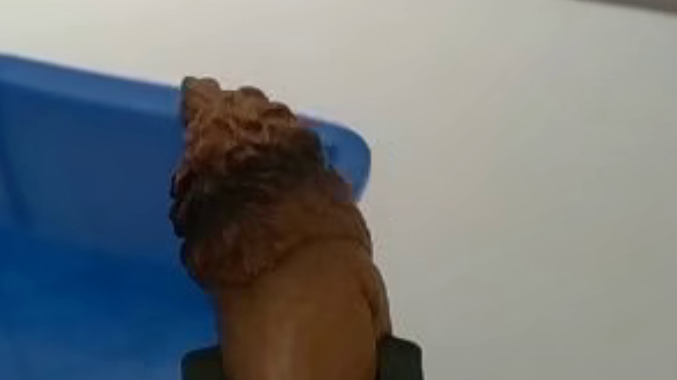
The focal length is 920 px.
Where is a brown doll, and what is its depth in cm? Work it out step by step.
Location: (284, 320)
Edges: (220, 333), (386, 300)
Apparent size = √((386 - 220)² + (333 - 300)²) = 169 px
True size ≈ 3.0 cm
Distance from the camera = focal length · true size / apparent size = 920 · 3.0 / 169 = 16.3 cm
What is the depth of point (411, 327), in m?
0.30
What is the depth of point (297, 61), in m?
0.42
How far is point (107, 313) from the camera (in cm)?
30.6
